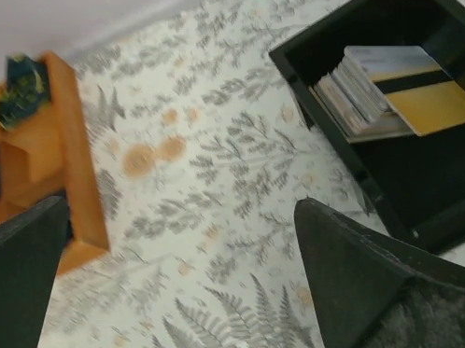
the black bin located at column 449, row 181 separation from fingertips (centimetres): 24.5
